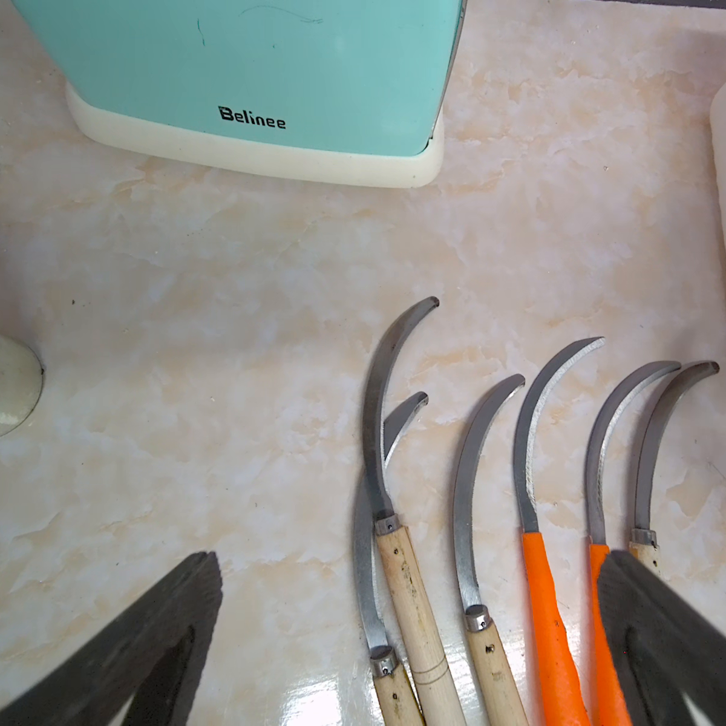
**By how much should the gripper move forward to bring its tips level with the wooden handle near (402,570), in cm?**
10.9 cm

**From the tips of the fingers, how far is it to the orange handle near (563,691), in cm?**
25.2 cm

